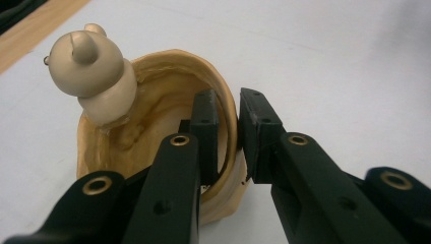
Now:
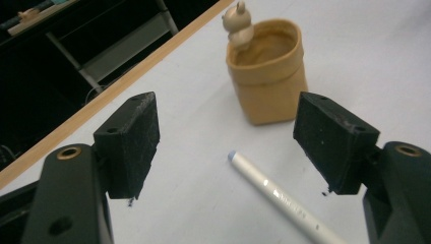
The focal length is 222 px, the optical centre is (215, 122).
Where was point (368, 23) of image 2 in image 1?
[337, 31]
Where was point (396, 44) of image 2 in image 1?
[375, 71]
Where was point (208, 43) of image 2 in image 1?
[115, 27]
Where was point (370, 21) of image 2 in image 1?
[338, 27]
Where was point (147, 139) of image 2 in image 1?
on the gripper
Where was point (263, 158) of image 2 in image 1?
out of view
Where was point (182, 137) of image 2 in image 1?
hidden
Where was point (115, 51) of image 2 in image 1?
out of view
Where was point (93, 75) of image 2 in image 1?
out of view
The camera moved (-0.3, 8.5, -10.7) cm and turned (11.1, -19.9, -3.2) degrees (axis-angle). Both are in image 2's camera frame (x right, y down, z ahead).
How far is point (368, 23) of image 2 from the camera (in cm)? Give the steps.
Same point in image 1: (337, 31)
Lens distortion: small
Without the rotation = (337, 31) rotated by (-11.1, 19.9, 3.2) degrees = (458, 69)
Parallax in x = 458 − 368 = 90 px
Pixels from centre = 458 − 215 = 243 px
Depth = (focal length × move right − pixels from centre × move ahead) ÷ parallax = (222 × (-0.3) − 243 × (-10.7)) ÷ 90 = (-66.6 − (-2600.1)) ÷ 90 = 2533.5 ÷ 90 = 28.1 cm
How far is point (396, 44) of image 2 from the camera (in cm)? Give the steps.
Same point in image 1: (375, 71)
Lens distortion: small
Without the rotation = (375, 71) rotated by (-11.1, 19.9, 3.2) degrees = (534, 118)
Parallax in x = 534 − 396 = 138 px
Pixels from centre = 534 − 215 = 319 px
Depth = (focal length × move right − pixels from centre × move ahead) ÷ parallax = (222 × (-0.3) − 319 × (-10.7)) ÷ 138 = (-66.6 − (-3413.3)) ÷ 138 = 3346.7 ÷ 138 = 24.3 cm
